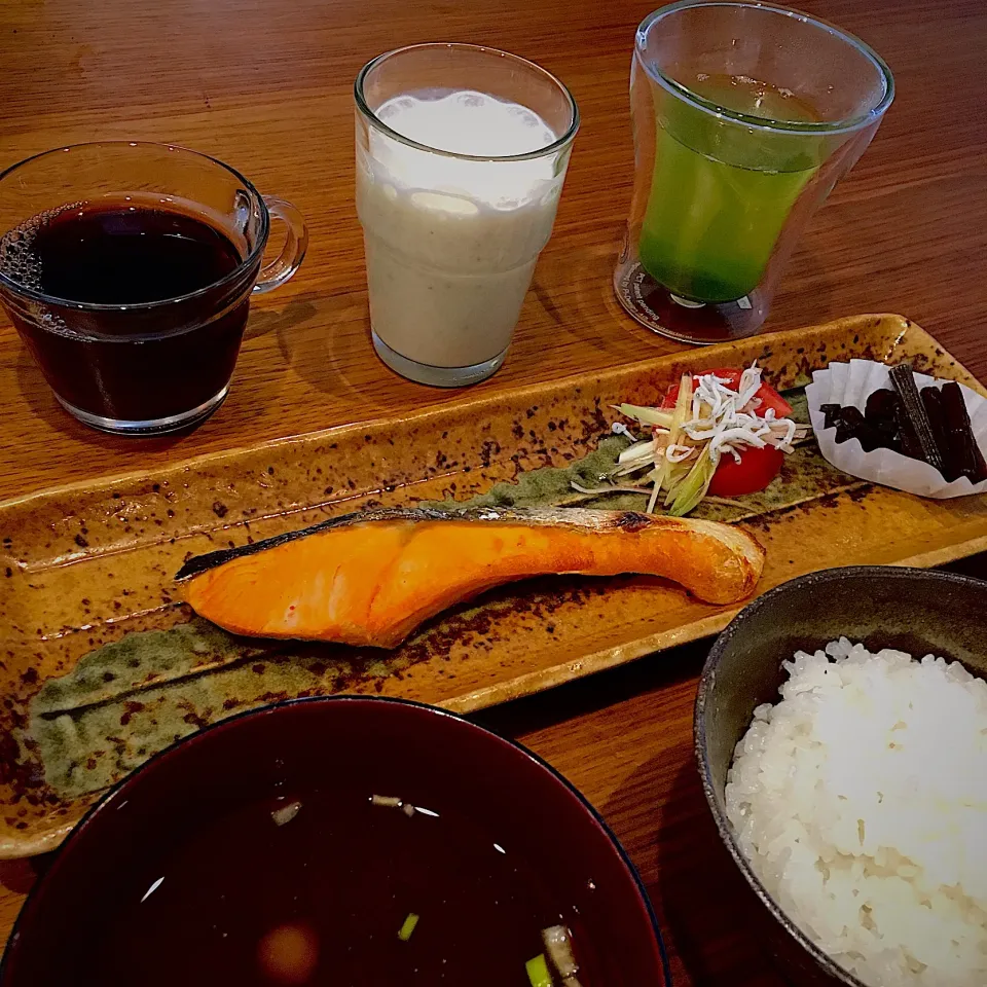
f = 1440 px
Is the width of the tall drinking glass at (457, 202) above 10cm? No
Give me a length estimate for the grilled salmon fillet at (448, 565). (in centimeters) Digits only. 16.1
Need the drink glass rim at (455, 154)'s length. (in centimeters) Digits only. 6.9
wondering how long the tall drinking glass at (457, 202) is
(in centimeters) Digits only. 10.7
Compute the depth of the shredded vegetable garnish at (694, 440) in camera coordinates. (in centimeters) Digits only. 45.9
